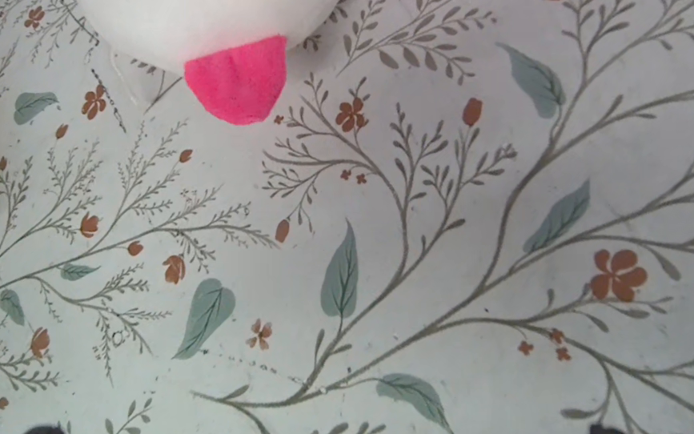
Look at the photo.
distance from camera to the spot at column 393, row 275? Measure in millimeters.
Along the camera's viewing axis, the spot at column 393, row 275 is 196mm out.
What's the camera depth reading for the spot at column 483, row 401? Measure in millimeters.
The spot at column 483, row 401 appears at a camera distance of 179mm.
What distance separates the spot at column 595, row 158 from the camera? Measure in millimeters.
The camera is separated from the spot at column 595, row 158 by 178mm.
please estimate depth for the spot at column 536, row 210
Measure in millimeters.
The distance from the camera to the spot at column 536, row 210 is 182mm.
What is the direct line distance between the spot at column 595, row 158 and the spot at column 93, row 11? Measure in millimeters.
The spot at column 595, row 158 and the spot at column 93, row 11 are 180mm apart.
